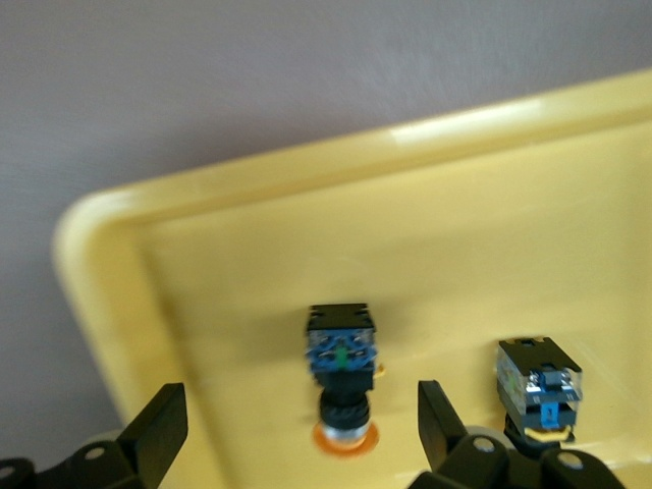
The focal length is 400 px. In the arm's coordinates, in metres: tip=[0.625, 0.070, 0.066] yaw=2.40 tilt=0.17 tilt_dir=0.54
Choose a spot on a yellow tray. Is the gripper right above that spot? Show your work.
Yellow tray: at (256, 175)
Where the gripper would land: (310, 342)
Error right in the picture ≈ -0.022 m
Error up in the picture ≈ 0.084 m
Picture right, in the arm's axes = (cos(yaw), sin(yaw)) = (cos(2.40), sin(2.40)) = (-0.737, 0.675)
Picture up, in the arm's axes = (-sin(yaw), cos(yaw)) = (-0.675, -0.737)
Move = error right · picture right + error up · picture up = -0.022 · (-0.737, 0.675) + 0.084 · (-0.675, -0.737) = (-0.040, -0.077) m
New position = tip + move = (0.625, 0.070) + (-0.040, -0.077) = (0.585, -0.007) m
Distance to move = √((-0.040)² + (-0.077)²) = 0.087 m
Lined up (within 0.02 m)? 0.087 ≥ 0.02, so no
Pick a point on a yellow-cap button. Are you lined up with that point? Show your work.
Yellow-cap button: at (342, 373)
Where the gripper would land: (310, 342)
Error right in the picture ≈ 0.017 m
Error up in the picture ≈ -0.016 m
Picture right, in the arm's axes = (cos(yaw), sin(yaw)) = (cos(2.40), sin(2.40)) = (-0.737, 0.675)
Picture up, in the arm's axes = (-sin(yaw), cos(yaw)) = (-0.675, -0.737)
Move = error right · picture right + error up · picture up = 0.017 · (-0.737, 0.675) + (-0.016) · (-0.675, -0.737) = (-0.002, 0.023) m
New position = tip + move = (0.625, 0.070) + (-0.002, 0.023) = (0.623, 0.093) m
Distance to move = √((-0.002)² + 0.023²) = 0.023 m
Lined up (within 0.02 m)? 0.023 ≥ 0.02, so no
